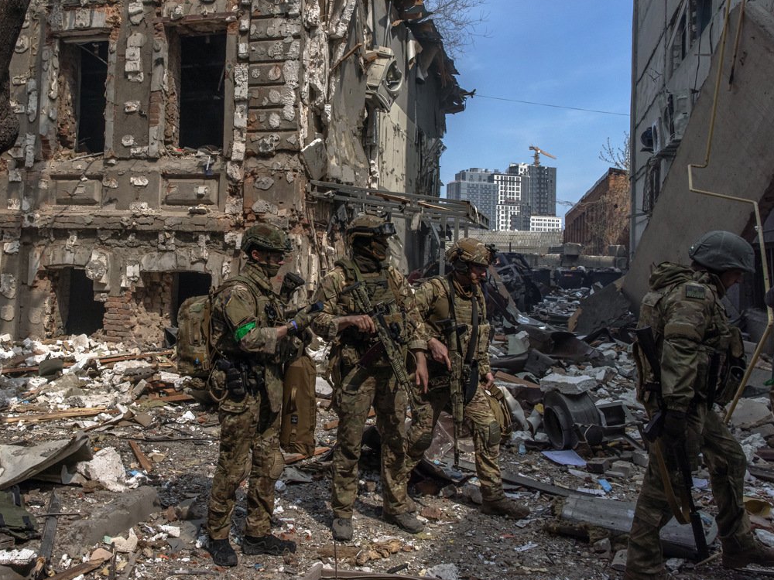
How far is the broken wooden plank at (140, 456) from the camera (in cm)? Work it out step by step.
Endpoints: (129, 440), (150, 471)
True span: about 33.1 cm
Span in pixels = sqrt((150 - 129)^2 + (471 - 440)^2) = 37 px
Focal length: about 650 px
Depth = focal length * true span / span in pixels = 650 * 33.1 / 37 = 581.5 cm
